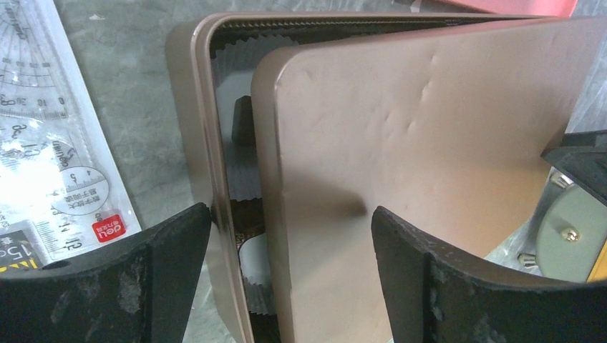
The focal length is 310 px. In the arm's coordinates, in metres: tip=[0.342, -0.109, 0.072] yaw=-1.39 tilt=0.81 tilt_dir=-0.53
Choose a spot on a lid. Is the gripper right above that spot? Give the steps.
Lid: at (430, 143)
Going straight down, the gripper lands at: (290, 209)
Offset right in the picture: about 0.078 m
Offset up in the picture: about 0.027 m
Picture right, in the arm's axes = (cos(yaw), sin(yaw)) = (cos(-1.39), sin(-1.39)) = (0.180, -0.984)
Picture up, in the arm's axes = (-sin(yaw), cos(yaw)) = (0.984, 0.180)
Move = offset right * picture right + offset up * picture up = 0.078 * (0.180, -0.984) + 0.027 * (0.984, 0.180) = (0.041, -0.072) m
New position = tip + move = (0.342, -0.109) + (0.041, -0.072) = (0.383, -0.181) m
Length of the move = sqrt(0.041^2 + (-0.072)^2) = 0.083 m
Lined up (within 0.02 m)? 0.083 >= 0.02, so no
